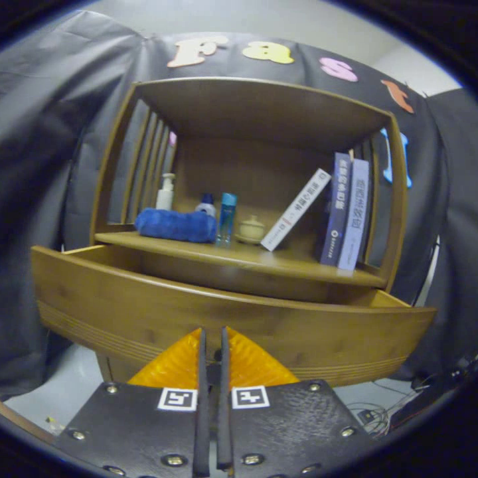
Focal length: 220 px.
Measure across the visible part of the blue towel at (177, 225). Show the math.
Real span: about 16.7 cm
Edge pixels: (135, 222), (215, 228)
Span in the image = sqrt((215 - 135)^2 + (228 - 222)^2) = 80 px
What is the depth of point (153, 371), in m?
0.09
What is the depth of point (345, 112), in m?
0.31
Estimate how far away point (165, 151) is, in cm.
57.1
